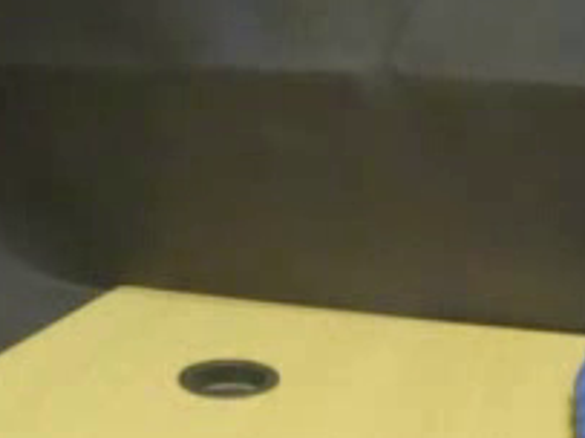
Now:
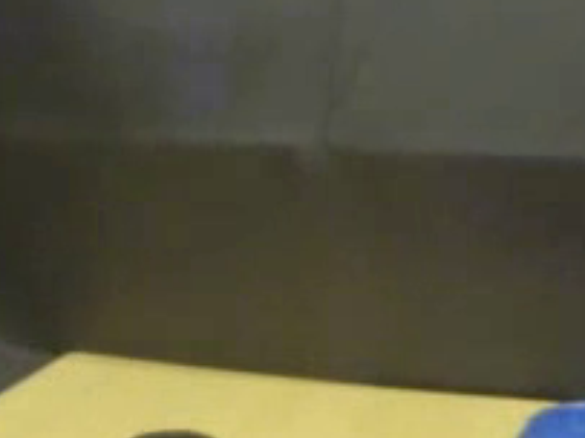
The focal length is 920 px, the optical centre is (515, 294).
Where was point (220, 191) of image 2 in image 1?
[279, 123]
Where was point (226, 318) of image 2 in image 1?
[282, 252]
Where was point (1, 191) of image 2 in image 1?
[54, 124]
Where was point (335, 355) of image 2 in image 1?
[392, 291]
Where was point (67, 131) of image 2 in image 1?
[124, 63]
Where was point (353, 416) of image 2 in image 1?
[411, 350]
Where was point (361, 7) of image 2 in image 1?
out of view
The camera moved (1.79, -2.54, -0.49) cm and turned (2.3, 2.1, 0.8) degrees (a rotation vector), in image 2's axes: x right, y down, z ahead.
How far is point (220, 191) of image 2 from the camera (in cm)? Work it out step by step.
Match in image 1: (279, 123)
Lens distortion: too large to triangulate
Estimated depth ≈ 61.0 cm
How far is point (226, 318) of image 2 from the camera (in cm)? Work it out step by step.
Match in image 1: (282, 252)
Lens distortion: too large to triangulate
Estimated depth ≈ 64.8 cm
